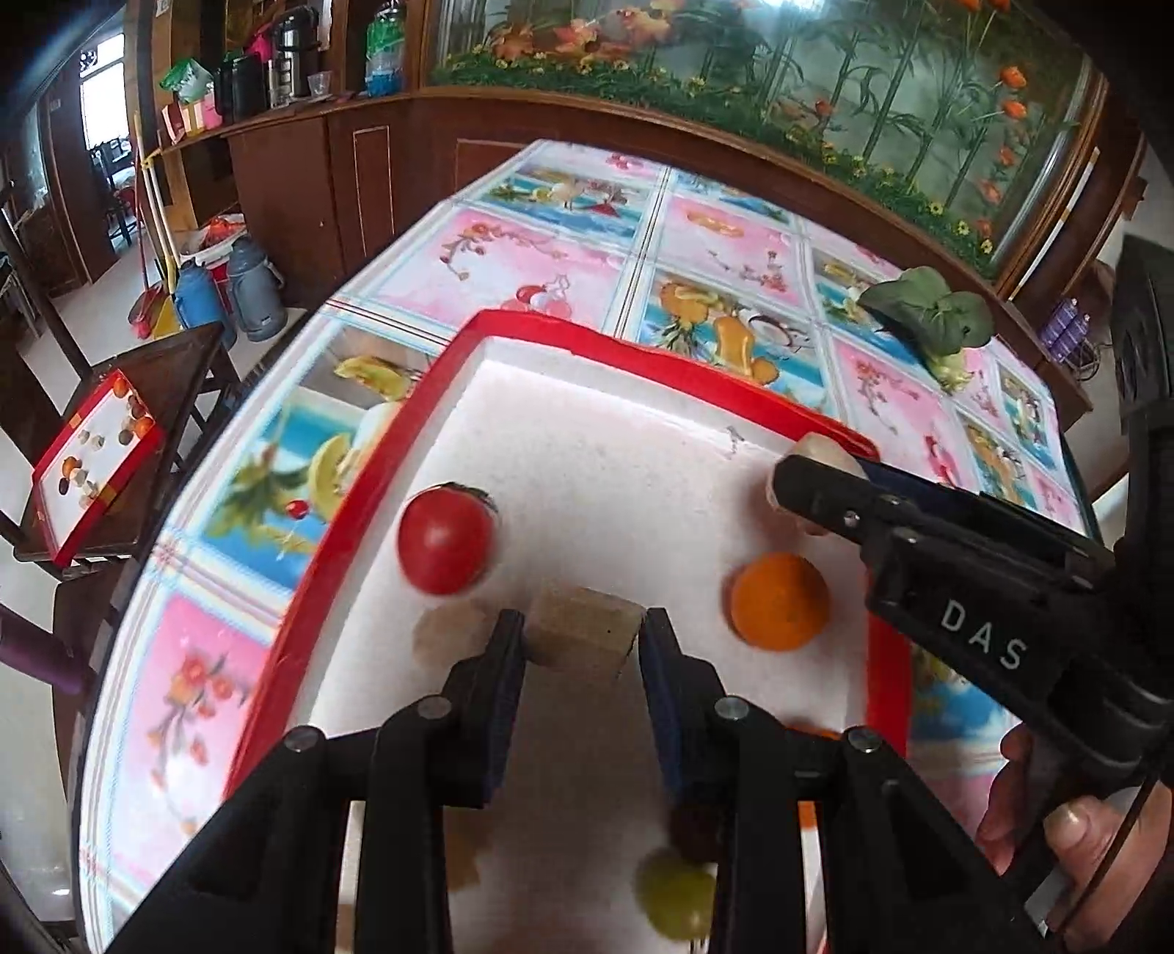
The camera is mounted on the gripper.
* **object width the red tomato located at (445, 541):** 3.1 centimeters
* **distance the red-rimmed white tray located at (588, 335) to the leafy green vegetable located at (929, 312):** 32.2 centimeters
* **range to the tan cube located at (584, 635):** 10.6 centimeters
